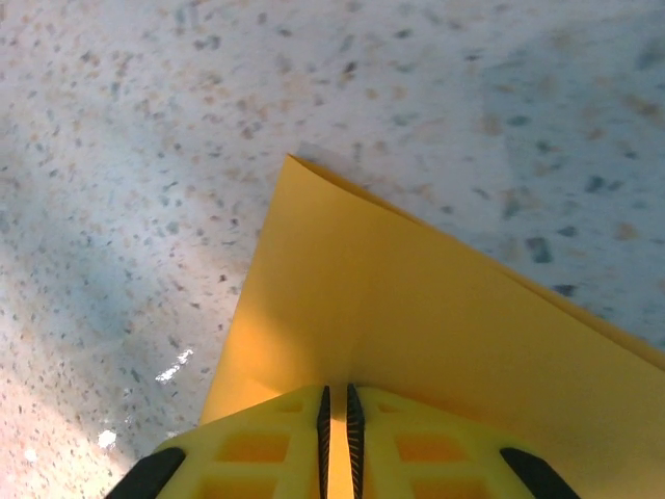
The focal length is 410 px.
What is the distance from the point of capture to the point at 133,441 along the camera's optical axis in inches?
5.70

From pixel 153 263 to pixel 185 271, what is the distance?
0.039 feet

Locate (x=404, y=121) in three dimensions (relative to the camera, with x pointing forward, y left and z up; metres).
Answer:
(0.070, -0.012, 0.023)

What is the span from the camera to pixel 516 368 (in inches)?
2.82

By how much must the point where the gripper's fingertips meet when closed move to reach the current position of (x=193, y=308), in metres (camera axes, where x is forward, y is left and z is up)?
(0.016, 0.039, 0.020)

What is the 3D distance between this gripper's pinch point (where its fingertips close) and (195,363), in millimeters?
47

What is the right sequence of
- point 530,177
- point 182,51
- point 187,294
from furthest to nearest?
point 187,294
point 182,51
point 530,177

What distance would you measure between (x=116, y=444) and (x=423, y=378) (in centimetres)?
13.0

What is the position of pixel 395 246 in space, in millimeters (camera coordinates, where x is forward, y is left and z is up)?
(76, -11, 1)

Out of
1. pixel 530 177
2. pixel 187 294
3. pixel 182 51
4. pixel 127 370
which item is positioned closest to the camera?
pixel 530 177

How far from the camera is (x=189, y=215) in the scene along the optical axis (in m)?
0.100

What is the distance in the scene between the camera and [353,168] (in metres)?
0.077

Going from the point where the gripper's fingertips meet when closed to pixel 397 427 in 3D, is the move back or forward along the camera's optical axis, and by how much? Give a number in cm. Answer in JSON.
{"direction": "back", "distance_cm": 2.4}

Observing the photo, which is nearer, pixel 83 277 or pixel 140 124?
pixel 140 124

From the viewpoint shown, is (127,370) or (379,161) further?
(127,370)

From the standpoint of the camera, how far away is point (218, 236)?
3.83 inches

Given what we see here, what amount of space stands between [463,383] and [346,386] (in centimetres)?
2.6

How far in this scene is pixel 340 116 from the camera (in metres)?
0.075

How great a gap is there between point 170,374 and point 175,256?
0.040m

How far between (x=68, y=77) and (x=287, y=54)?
6.8cm

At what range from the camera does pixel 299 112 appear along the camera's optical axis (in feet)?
0.258

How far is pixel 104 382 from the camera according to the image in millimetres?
141

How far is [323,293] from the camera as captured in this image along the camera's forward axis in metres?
0.085

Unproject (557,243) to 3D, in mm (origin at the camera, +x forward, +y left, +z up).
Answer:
(65, -36, 2)

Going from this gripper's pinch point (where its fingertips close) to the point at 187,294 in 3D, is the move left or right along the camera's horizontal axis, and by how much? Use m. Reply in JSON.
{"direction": "left", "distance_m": 0.040}

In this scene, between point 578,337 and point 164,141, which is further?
point 164,141

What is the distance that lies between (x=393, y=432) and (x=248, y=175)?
0.058 metres
